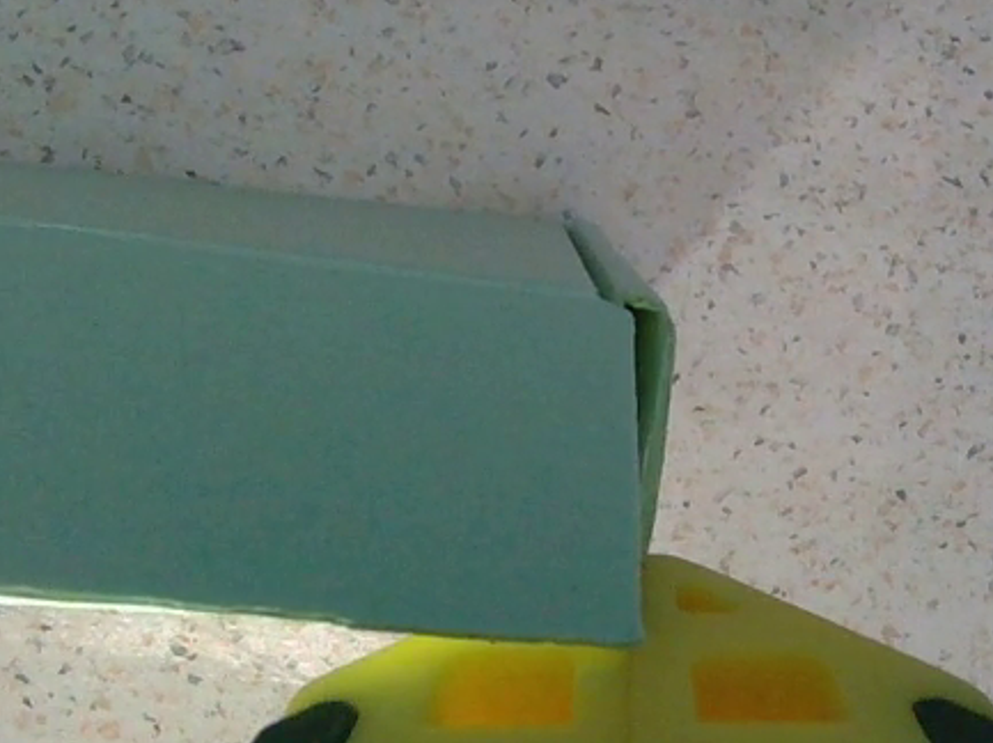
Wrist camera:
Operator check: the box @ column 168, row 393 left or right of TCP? left
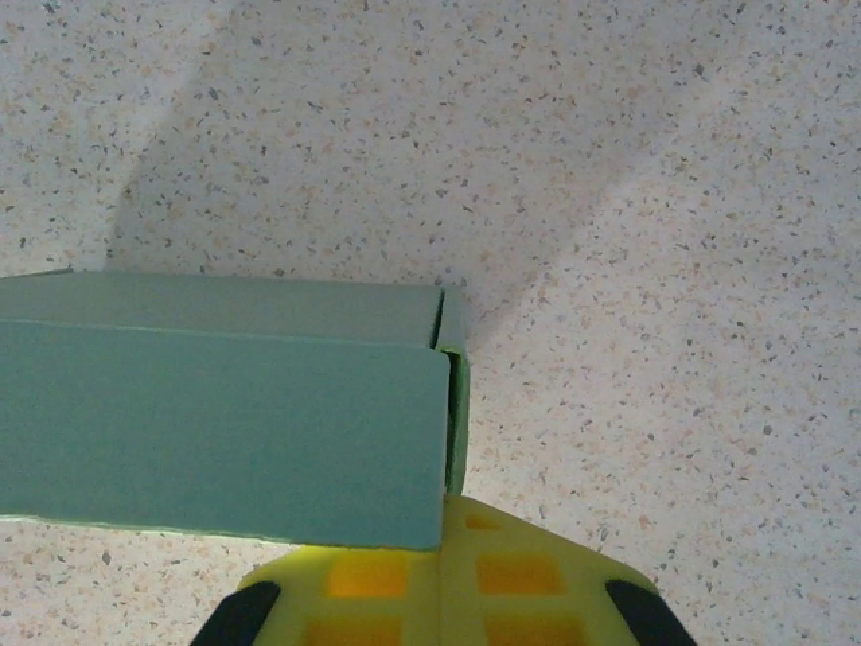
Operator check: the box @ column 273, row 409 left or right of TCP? left
